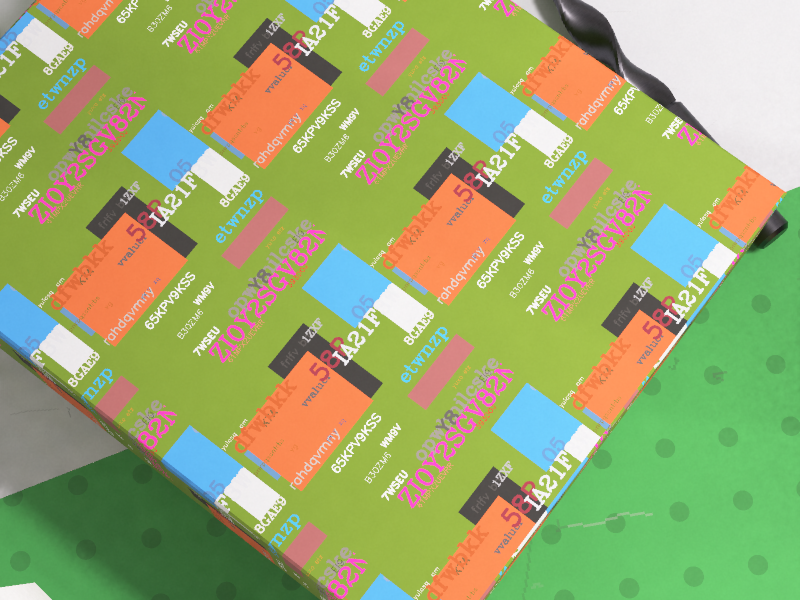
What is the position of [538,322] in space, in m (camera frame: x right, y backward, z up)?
(0.039, -0.472, -0.006)

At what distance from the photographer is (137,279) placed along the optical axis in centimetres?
47.5

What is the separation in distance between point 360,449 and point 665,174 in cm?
11.9

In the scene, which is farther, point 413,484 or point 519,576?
point 519,576

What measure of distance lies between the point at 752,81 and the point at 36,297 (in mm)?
242

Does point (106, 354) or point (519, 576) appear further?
point (519, 576)

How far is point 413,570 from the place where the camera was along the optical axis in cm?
45.3

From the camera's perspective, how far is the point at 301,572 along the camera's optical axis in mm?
458

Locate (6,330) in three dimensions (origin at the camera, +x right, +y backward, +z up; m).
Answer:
(-0.110, -0.471, -0.009)

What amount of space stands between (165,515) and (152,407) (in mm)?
60

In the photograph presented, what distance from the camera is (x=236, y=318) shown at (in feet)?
1.549

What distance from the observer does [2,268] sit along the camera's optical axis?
47.5 centimetres

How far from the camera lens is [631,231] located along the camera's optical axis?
480mm

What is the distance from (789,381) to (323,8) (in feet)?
0.605

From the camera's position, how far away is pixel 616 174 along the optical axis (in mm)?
484

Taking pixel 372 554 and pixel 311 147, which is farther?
pixel 311 147

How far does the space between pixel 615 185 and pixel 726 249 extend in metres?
0.036

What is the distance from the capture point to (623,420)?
0.522 metres

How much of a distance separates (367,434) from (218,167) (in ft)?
0.292

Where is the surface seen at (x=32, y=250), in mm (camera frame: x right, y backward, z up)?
(-104, -477, 14)

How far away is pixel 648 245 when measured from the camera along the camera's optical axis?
0.479 meters
